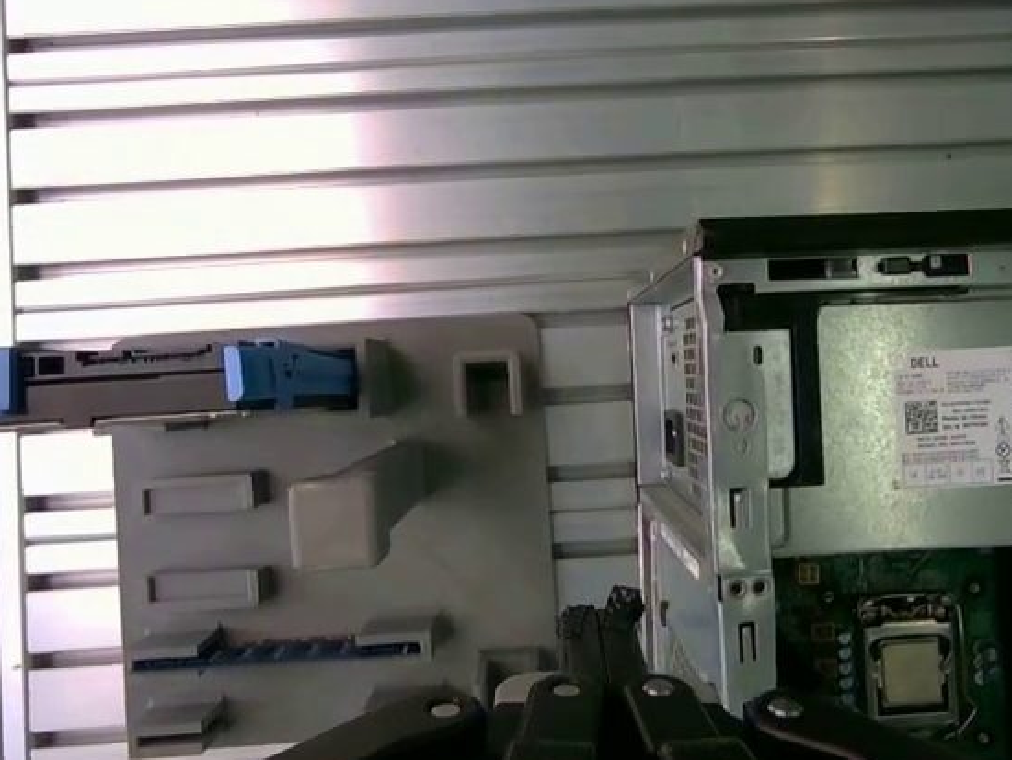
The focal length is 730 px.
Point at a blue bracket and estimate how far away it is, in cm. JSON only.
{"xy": [269, 372], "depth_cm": 22.3}
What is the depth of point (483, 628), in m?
0.36
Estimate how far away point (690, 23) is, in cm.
38.2
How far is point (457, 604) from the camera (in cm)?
36.5
